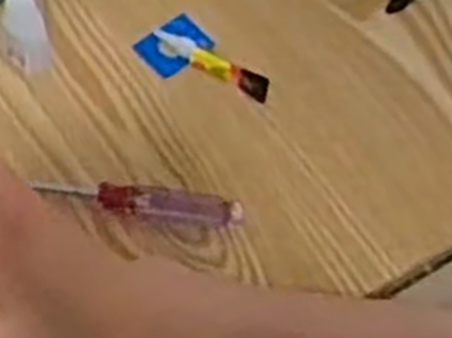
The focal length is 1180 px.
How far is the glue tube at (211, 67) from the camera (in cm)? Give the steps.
Opposite edges: (153, 32), (268, 94)
Physical size ≈ 7.7 cm
Apparent size = √((268 - 153)² + (94 - 32)²) = 131 px
Distance = focal length · physical size / apparent size = 1180 · 7.7 / 131 = 69.4 cm
